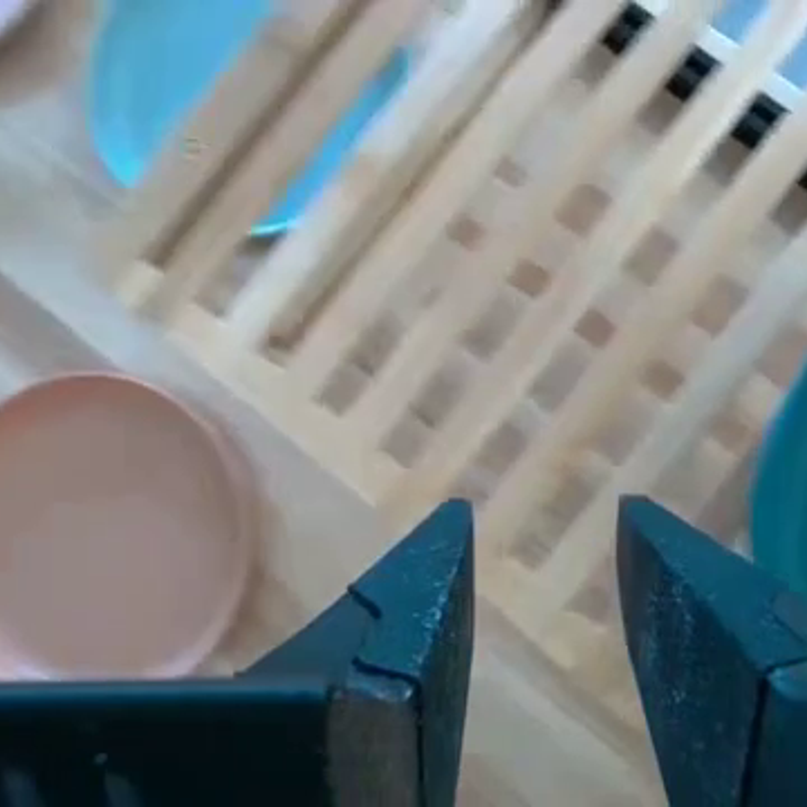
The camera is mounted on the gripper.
Should the tan round plate at (95, 507) be slid right or left to be centred horizontally, assuming the camera doesn't move?
Right
If the pale blue plate at (169, 43) were slid to the tan round plate at (95, 507), which way would it move in the image, down or up?
Down
In this photo, is the pale blue plate at (169, 43) on the left or the right side of the gripper?
Left
After the gripper moves 20 inches in its pointing direction, are the fingertips short of the point level with the pale blue plate at (169, 43)? (yes/no)
No
